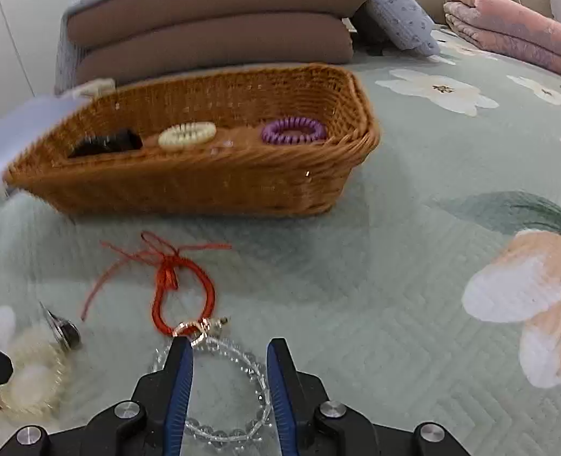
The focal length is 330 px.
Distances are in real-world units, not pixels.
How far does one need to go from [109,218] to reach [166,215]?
2.04 inches

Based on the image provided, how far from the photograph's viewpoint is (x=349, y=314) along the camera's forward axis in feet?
0.533

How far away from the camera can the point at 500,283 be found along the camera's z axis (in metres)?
0.166

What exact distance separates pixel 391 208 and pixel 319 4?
0.498 metres

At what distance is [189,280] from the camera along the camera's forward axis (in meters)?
0.185

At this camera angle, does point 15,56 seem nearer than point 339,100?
No

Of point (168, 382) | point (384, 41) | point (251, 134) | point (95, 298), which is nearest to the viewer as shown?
point (168, 382)

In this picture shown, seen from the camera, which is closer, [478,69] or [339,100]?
[339,100]

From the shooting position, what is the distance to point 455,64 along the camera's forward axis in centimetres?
59.6

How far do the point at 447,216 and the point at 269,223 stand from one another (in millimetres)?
126

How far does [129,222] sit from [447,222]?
0.755 ft

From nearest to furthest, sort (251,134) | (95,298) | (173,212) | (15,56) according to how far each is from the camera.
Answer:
(95,298) < (173,212) < (251,134) < (15,56)

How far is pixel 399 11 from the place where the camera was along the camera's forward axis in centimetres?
51.2

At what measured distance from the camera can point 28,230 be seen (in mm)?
245

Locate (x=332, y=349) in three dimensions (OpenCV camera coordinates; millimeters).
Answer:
(26, 56, 148)

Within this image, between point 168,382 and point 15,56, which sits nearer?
point 168,382

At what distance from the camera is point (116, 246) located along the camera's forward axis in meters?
0.214

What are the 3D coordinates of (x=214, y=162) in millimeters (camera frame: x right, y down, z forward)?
(-33, -34, 168)

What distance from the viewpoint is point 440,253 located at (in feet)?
0.619

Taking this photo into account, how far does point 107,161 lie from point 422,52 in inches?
25.88

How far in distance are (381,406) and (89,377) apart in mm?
145

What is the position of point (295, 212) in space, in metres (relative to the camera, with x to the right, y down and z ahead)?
(0.010, -0.010, 0.213)

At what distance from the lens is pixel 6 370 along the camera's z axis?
11.6 cm
